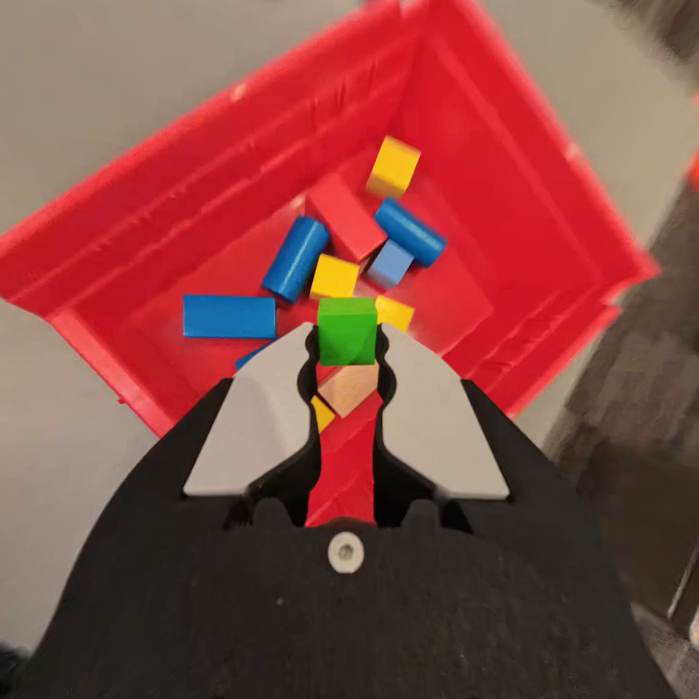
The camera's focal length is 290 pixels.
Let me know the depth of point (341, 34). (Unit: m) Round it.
0.15

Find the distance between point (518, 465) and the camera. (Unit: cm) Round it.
7

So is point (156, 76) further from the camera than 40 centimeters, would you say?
No.

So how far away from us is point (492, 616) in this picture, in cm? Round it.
4

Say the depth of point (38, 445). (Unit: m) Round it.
0.21

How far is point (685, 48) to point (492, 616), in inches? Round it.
84

